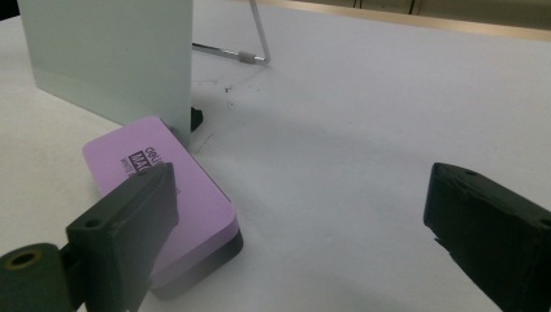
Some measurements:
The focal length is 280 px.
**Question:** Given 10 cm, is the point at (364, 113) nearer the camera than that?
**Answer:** no

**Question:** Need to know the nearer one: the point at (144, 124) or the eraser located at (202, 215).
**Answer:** the eraser located at (202, 215)

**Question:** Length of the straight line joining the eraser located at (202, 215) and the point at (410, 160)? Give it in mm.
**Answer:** 140 mm

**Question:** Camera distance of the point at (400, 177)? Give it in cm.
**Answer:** 17.9 cm

